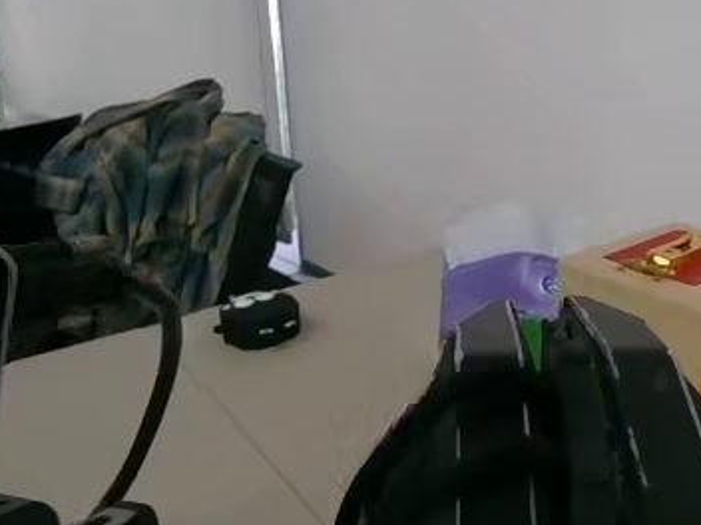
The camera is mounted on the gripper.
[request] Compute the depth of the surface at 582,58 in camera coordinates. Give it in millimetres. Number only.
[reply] 812
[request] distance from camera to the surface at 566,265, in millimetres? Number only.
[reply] 431
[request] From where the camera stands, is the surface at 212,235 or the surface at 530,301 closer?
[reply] surface at 530,301
